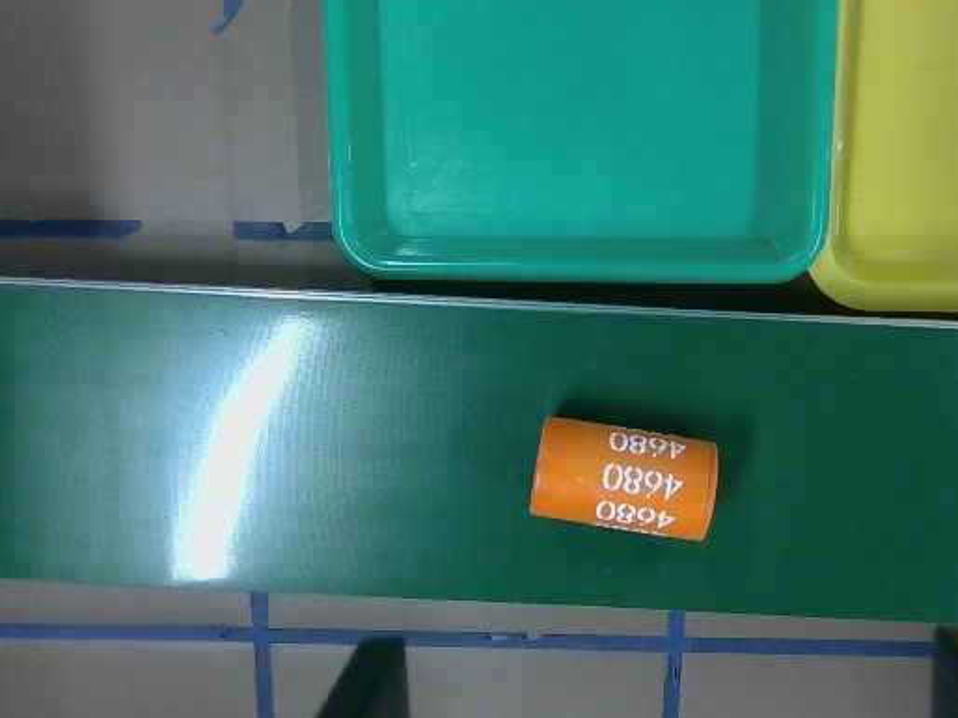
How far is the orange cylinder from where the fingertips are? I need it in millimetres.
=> 228 millimetres
